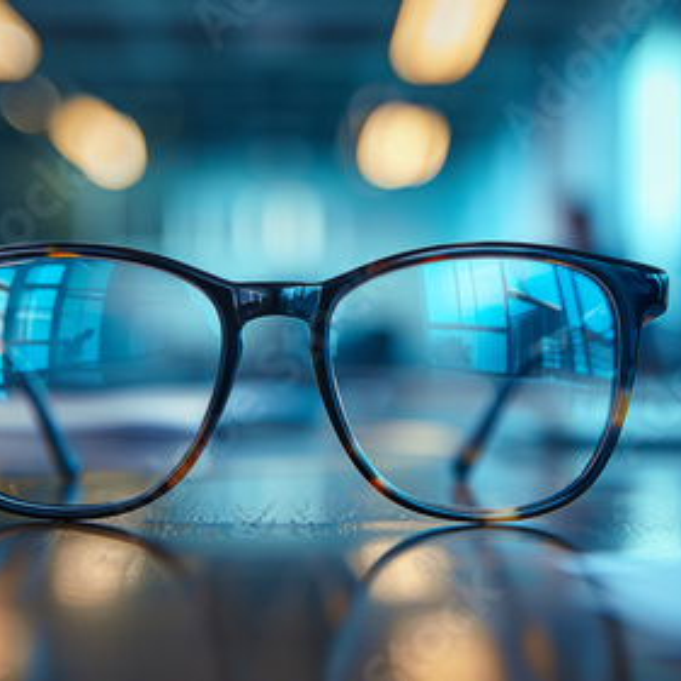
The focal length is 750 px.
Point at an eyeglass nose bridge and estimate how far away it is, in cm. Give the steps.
Location: (277, 301)
Edges: (236, 301), (318, 299)
Apparent size = sqrt((318 - 236)^2 + (301 - 299)^2) = 82 px
True size ≈ 1.5 cm
Depth = focal length * true size / apparent size = 750 * 1.5 / 82 = 13.7 cm
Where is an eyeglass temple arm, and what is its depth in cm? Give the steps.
Location: (47, 422)
Edges: (6, 350), (73, 483)
Apparent size = sqrt((73 - 6)^2 + (483 - 350)^2) = 149 px
True size ≈ 3.1 cm
Depth = focal length * true size / apparent size = 750 * 3.1 / 149 = 15.6 cm
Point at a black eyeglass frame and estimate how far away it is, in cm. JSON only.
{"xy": [277, 301], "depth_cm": 13.7}
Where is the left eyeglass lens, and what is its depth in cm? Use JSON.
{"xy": [76, 376], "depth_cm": 15.6}
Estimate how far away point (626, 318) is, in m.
0.130
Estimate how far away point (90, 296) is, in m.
0.143
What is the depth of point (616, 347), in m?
0.131
